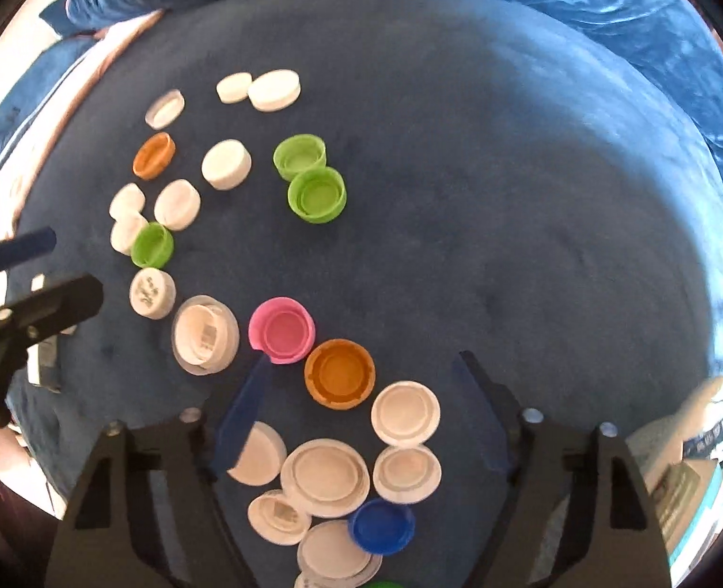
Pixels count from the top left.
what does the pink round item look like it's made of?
It looks like molded plastic.
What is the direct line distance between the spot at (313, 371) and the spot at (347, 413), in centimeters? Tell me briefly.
2.6 cm or so.
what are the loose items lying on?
Dark blue soft fabric
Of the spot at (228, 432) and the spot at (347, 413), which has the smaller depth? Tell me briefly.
The nearer one is the spot at (228, 432).
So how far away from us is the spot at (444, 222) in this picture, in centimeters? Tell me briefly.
14.6 cm or so.
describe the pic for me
Lots of bottle caps and lids in white, green, orange, pink and blue are scattered over a dark blue fabric surface, with black gripper parts showing at the edges.
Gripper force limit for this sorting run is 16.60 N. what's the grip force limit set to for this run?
16.60 N
